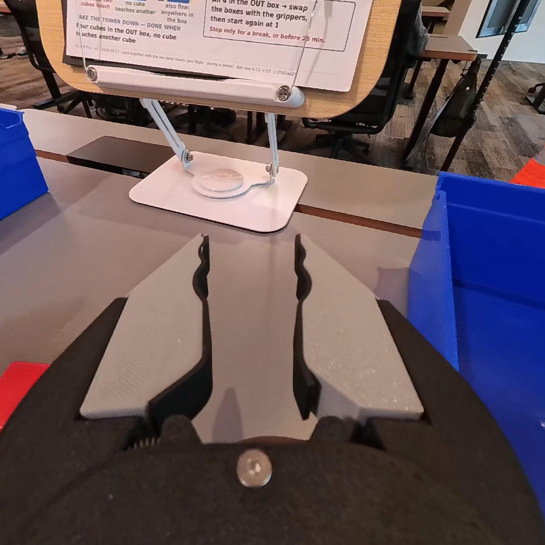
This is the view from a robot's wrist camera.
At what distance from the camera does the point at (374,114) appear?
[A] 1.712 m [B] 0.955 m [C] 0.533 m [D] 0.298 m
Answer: [A]
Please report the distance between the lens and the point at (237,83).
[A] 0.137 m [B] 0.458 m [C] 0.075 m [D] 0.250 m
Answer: [D]
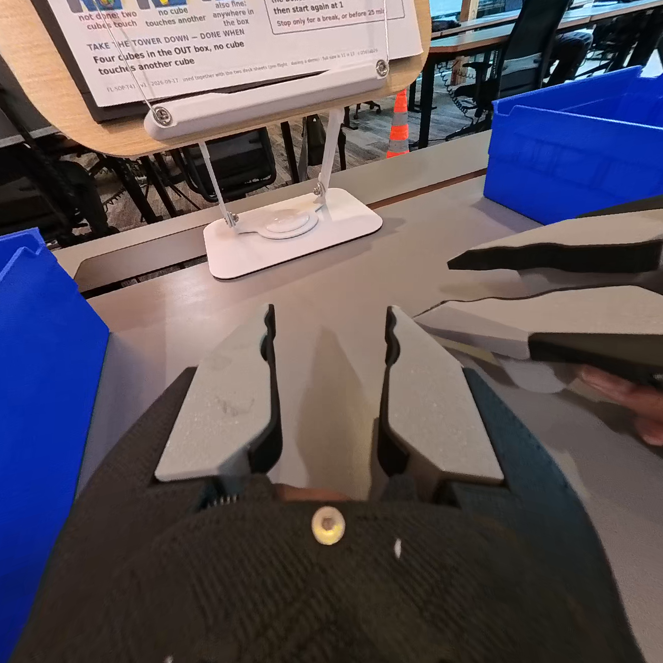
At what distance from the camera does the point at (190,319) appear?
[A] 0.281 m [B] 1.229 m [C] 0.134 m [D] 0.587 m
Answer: [A]
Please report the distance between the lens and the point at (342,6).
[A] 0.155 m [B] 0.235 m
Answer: [B]
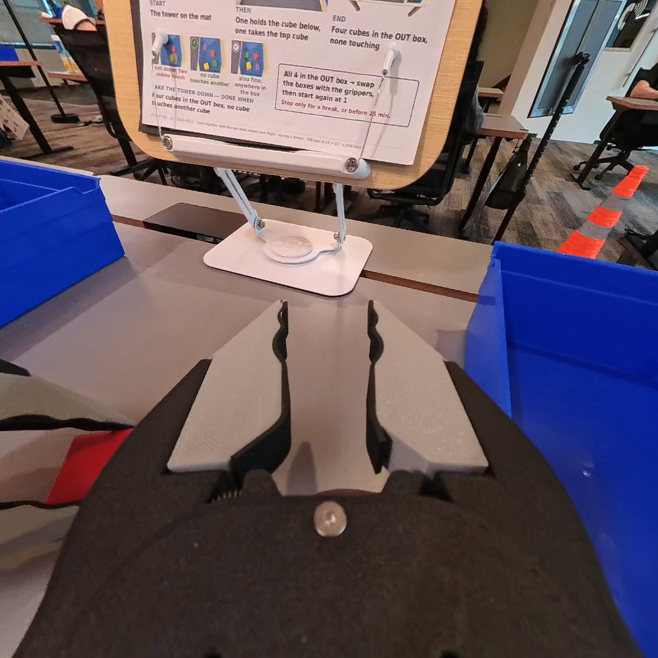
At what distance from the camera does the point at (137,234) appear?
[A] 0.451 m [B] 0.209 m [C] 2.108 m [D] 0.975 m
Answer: [A]
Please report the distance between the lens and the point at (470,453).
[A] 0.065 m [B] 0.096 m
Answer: [A]
